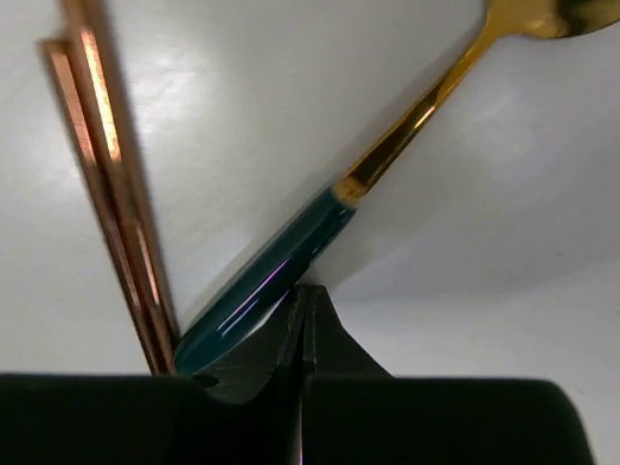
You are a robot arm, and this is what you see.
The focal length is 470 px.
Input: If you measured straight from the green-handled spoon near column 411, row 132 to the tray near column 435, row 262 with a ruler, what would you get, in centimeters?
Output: 4.5
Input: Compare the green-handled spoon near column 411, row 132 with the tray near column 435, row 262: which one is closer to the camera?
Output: green-handled spoon
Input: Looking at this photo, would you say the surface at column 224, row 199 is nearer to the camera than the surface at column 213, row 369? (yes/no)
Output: No.
